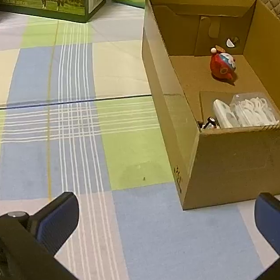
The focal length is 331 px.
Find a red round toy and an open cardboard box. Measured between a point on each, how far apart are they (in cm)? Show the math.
Red round toy: at (223, 65), depth ≈ 55.5 cm
Open cardboard box: at (264, 159), depth ≈ 34.2 cm
Offset in the image plane ≈ 13.3 cm
Depth offset = 55.5 − 34.2 = 21.3 cm
Distance = √(offset in the image plane² + depth offset²) = √(13.3² + 21.3²) = 25.1 cm
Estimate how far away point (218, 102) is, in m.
0.468
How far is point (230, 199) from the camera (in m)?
0.386
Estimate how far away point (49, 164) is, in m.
0.410
